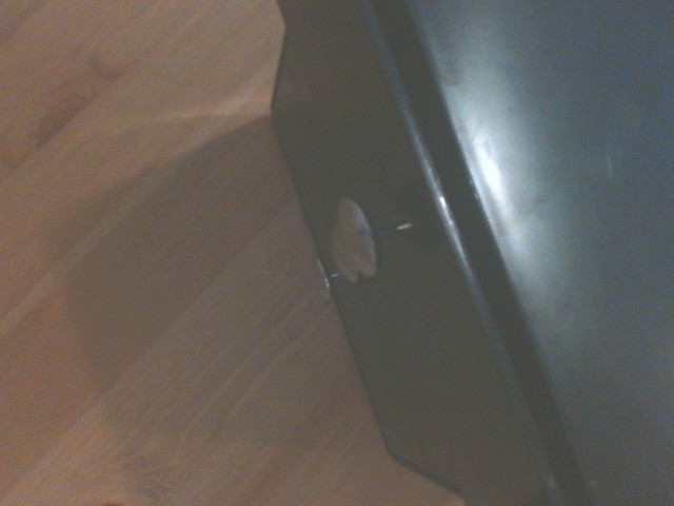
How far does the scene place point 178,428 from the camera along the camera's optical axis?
0.267 m

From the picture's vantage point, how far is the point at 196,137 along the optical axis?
0.939 ft

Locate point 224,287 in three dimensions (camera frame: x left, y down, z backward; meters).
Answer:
(0.048, 0.012, -0.279)

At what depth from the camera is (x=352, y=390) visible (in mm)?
281

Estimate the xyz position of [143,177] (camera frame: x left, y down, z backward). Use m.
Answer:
(0.083, -0.036, -0.280)

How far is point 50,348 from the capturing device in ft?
0.865

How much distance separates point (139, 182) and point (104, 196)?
0.051ft

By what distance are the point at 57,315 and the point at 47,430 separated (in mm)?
46

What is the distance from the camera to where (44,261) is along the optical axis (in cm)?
26.8

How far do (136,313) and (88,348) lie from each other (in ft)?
0.076

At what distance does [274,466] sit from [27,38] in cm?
21.4

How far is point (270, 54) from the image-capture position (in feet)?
0.977

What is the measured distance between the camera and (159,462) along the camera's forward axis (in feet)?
0.867

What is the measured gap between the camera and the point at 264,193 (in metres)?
0.288

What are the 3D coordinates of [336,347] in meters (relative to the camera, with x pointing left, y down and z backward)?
(-0.001, 0.039, -0.282)

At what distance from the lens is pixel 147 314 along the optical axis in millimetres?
272

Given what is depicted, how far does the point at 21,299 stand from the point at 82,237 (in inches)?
1.37

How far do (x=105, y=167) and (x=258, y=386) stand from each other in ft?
0.380
